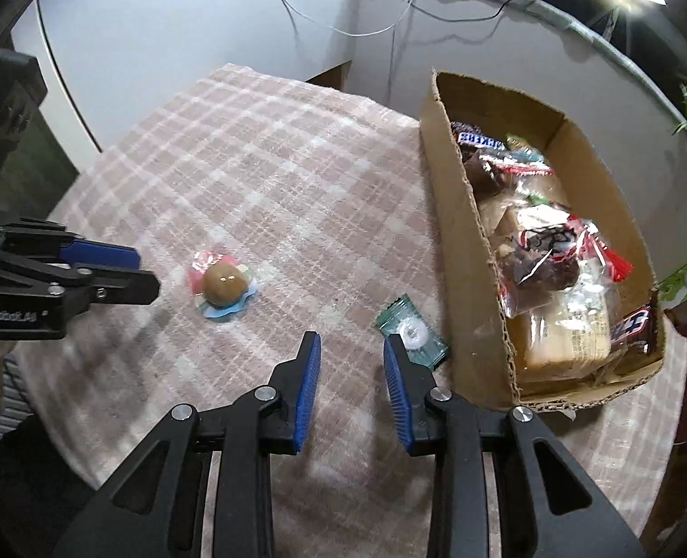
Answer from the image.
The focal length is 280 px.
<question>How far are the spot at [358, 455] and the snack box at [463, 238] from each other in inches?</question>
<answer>approximately 4.9 inches</answer>
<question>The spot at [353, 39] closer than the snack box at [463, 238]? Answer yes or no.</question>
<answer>no</answer>
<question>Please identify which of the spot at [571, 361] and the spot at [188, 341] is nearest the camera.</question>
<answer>the spot at [571, 361]</answer>
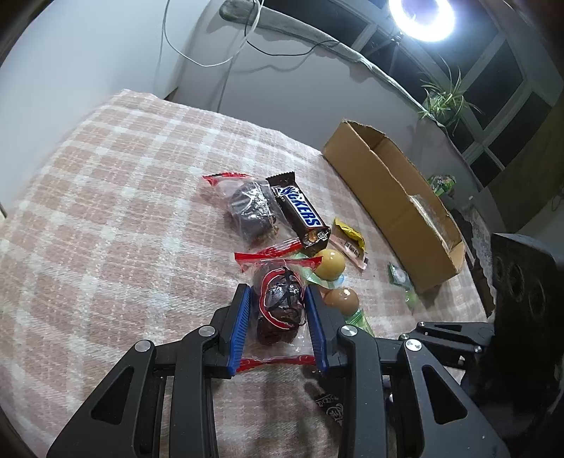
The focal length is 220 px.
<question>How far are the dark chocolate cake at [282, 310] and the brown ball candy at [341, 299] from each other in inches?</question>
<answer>approximately 2.9 inches</answer>
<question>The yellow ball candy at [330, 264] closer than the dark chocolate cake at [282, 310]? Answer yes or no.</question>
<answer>no</answer>
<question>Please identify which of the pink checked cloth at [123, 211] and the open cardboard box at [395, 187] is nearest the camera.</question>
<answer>the pink checked cloth</answer>
